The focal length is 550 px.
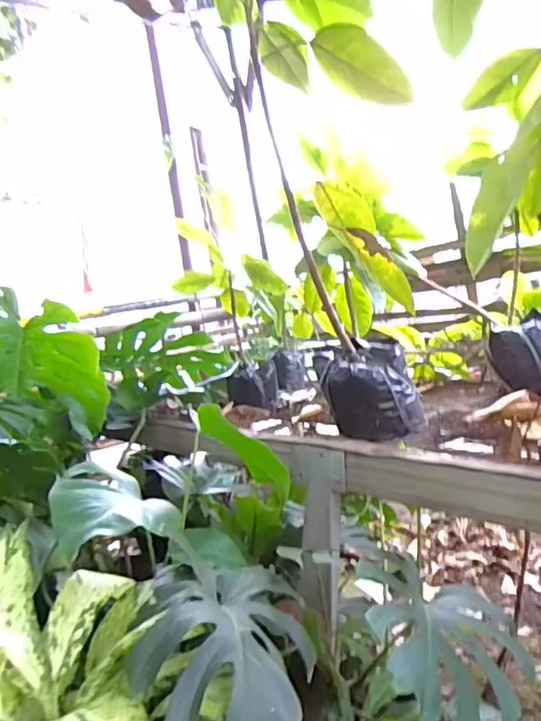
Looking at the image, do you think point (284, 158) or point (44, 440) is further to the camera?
point (284, 158)

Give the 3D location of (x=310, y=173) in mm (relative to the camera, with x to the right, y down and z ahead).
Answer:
(142, -666, 1904)

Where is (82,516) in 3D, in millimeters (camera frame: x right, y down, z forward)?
(-261, 215, 774)

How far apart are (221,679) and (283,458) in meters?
0.502

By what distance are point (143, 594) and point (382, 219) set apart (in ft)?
4.102

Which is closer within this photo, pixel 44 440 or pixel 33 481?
pixel 33 481

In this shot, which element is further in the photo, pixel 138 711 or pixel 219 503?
pixel 219 503

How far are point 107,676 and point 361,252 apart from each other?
736 mm

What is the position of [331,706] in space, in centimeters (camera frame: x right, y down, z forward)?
(10.2, 56.8, 92.1)

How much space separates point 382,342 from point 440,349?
73.3 cm

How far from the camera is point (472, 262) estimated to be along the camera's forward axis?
0.809 metres

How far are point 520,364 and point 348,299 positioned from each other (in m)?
0.668

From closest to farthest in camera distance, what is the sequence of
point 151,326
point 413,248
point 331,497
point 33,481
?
point 331,497
point 33,481
point 413,248
point 151,326

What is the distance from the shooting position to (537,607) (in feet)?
5.549

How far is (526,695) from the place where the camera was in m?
1.327

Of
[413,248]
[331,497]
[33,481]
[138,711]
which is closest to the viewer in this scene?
[138,711]

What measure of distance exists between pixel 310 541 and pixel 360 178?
3.726ft

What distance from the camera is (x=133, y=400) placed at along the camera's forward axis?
1.546 m

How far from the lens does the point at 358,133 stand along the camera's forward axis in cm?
172.1

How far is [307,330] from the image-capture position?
222.8 centimetres

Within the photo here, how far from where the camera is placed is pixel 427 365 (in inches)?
72.73

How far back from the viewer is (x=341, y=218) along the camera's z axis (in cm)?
103.3

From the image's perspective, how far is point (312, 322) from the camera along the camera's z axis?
223.0cm
